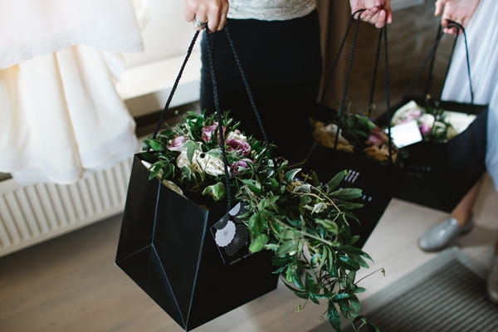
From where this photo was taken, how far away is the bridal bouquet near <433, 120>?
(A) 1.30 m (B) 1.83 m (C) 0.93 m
(B) 1.83 m
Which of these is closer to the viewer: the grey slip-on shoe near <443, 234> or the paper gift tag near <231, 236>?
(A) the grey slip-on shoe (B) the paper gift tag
(B) the paper gift tag
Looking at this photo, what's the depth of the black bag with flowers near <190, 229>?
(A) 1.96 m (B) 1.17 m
(B) 1.17 m
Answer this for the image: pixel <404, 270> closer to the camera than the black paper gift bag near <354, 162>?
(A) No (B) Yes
(A) No
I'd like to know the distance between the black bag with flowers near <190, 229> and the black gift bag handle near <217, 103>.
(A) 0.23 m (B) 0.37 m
(A) 0.23 m
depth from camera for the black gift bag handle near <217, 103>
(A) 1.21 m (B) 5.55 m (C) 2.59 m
(A) 1.21 m
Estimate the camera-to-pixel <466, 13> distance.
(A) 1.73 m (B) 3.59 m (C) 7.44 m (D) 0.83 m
(A) 1.73 m
